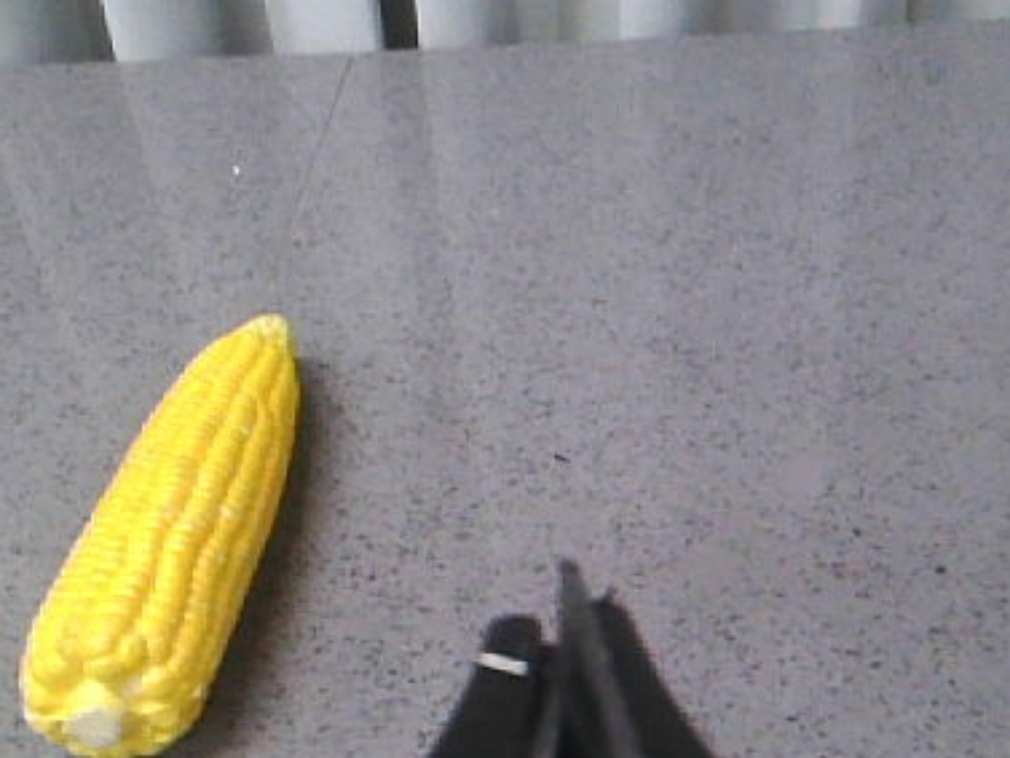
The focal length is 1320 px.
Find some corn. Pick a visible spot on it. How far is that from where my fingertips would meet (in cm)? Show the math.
Where the fingertips would meet: pixel (574, 713), depth ~ 11.7 cm
Corn: pixel (140, 609), depth ~ 33.4 cm
Forward = object depth - fingertip depth = 33.4 - 11.7 = 21.7 cm
Right of the fingertips ~ -10.4 cm
Down from the fingertips ~ 3.3 cm
Straight-line distance = sqrt(forward**2 + right**2 + down**2) = sqrt(21.7**2 + (-10.4)**2 + 3.3**2) = 24.3 cm
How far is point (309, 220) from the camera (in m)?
0.58
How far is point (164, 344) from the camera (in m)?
0.51
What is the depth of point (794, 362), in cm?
48.0
